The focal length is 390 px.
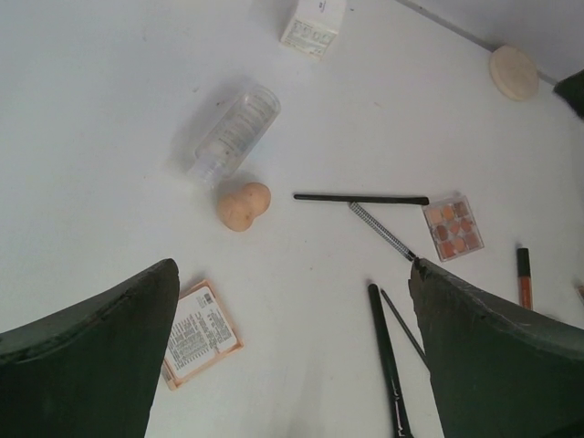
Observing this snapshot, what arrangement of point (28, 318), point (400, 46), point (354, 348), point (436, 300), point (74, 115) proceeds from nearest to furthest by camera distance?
point (436, 300)
point (28, 318)
point (74, 115)
point (354, 348)
point (400, 46)

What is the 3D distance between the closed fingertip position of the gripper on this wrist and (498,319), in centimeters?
7.8

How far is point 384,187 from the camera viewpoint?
1.506ft

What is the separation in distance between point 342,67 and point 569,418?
47.3 cm

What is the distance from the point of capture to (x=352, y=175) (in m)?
0.45

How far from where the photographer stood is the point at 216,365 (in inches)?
13.66

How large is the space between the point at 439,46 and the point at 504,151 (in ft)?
0.57

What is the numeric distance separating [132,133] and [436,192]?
1.158ft

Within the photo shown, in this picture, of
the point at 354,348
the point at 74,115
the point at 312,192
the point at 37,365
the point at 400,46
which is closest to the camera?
the point at 37,365

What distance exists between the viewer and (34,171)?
1.093ft

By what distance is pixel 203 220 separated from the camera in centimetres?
37.4

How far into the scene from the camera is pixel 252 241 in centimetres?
38.7

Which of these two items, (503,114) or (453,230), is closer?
(453,230)

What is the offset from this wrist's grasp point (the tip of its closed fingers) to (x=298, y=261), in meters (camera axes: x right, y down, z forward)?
(0.006, 0.025, 0.249)

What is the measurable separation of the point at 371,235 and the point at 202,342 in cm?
21.3

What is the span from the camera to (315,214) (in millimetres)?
418

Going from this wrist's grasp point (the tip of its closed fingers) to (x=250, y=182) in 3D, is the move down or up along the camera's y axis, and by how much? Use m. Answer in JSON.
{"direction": "up", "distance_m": 0.056}

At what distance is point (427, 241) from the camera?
46.3 cm

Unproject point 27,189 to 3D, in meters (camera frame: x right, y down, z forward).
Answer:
(-0.221, -0.025, 0.328)

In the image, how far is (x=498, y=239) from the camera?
19.82 inches

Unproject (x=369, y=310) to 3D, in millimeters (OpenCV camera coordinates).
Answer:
(82, 97, 413)

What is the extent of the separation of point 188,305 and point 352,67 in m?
0.34

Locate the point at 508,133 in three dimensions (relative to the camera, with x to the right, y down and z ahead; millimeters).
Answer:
(315, -124, 562)

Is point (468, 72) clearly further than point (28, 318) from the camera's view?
Yes

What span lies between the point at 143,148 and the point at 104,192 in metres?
0.06

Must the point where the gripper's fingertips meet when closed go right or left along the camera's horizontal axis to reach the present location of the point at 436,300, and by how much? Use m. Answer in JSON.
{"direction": "right", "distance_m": 0.044}

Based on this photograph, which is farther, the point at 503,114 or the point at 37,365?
the point at 503,114
